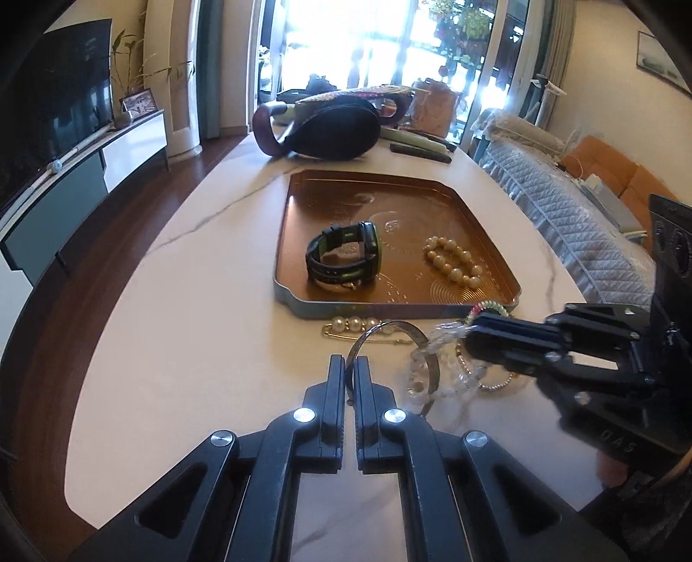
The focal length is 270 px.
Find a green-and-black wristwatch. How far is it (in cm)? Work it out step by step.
Location: (363, 270)
Edges: (305, 256), (380, 251)
Span in the image = √((380 - 305)² + (256 - 251)²) = 75 px
Real span ≈ 6.3 cm
Distance = focal length · real span / span in the image = 270 · 6.3 / 75 = 22.7 cm
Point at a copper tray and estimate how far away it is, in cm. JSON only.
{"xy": [409, 209], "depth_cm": 34.7}
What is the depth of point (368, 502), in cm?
12.4
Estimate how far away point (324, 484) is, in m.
0.129
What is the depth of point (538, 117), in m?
1.359
